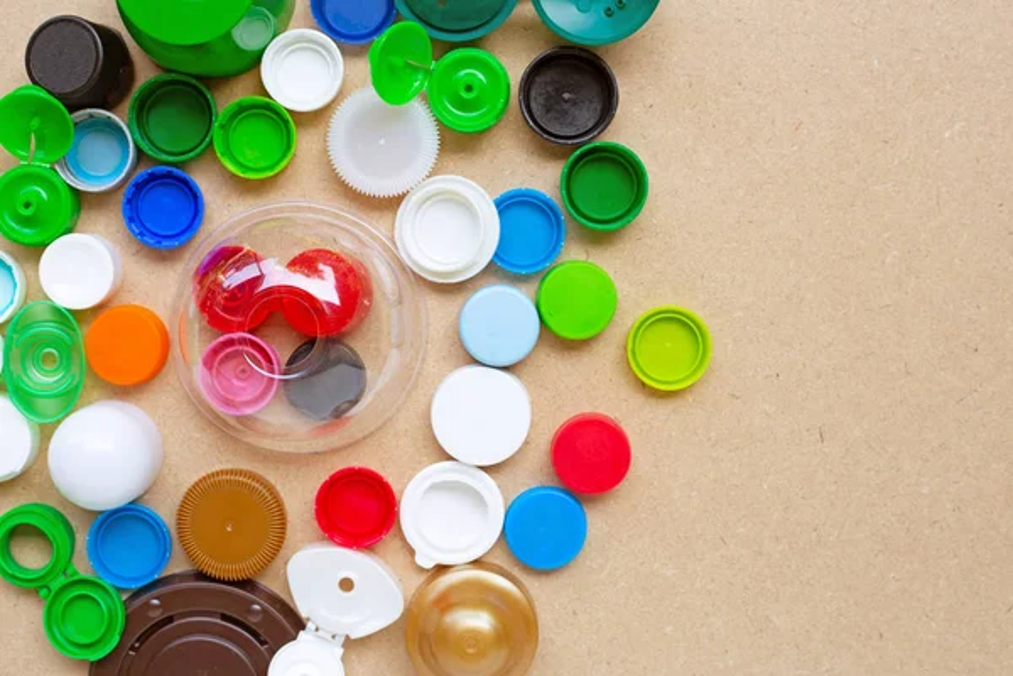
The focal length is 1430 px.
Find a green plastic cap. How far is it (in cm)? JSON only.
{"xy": [605, 186], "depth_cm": 51.7}
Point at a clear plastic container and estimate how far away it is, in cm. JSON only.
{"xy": [297, 328], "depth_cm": 51.2}
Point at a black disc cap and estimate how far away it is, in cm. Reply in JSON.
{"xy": [569, 95], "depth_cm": 51.8}
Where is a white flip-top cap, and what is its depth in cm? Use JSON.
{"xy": [451, 514], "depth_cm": 52.0}
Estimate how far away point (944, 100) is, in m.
0.524
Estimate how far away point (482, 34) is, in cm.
51.4
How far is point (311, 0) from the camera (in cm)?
51.6
